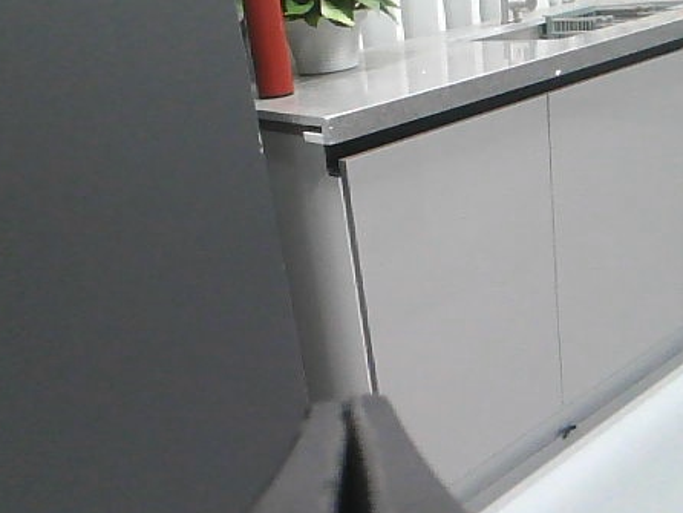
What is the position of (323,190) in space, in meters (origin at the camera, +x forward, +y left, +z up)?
(1.219, 0.029, 0.108)

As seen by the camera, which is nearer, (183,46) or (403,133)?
(183,46)

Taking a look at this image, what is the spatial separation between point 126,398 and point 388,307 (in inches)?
24.66

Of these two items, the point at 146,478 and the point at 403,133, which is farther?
the point at 403,133

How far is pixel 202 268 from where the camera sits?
842mm

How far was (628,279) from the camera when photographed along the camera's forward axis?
1.889m

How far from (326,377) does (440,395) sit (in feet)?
0.814

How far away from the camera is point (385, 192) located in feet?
4.311

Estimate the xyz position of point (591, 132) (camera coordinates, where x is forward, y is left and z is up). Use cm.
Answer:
(168.5, -56.5, 28.0)

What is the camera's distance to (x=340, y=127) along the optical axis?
118.3 cm

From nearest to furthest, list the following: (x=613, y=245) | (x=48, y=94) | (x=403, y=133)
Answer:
(x=48, y=94) → (x=403, y=133) → (x=613, y=245)

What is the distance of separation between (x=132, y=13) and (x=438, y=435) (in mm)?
1052

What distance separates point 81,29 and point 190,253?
25.4 cm

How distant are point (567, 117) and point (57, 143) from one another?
119.7cm

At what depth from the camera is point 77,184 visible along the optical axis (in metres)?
0.741

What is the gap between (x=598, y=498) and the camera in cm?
142.4

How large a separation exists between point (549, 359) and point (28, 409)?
125.2 centimetres

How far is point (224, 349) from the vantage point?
877 mm

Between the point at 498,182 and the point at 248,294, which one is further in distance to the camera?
the point at 498,182

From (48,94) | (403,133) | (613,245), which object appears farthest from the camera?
(613,245)

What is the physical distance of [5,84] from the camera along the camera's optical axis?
682mm

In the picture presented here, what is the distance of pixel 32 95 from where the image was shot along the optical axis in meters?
0.698

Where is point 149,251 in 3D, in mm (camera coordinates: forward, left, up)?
(803, 205, 5)
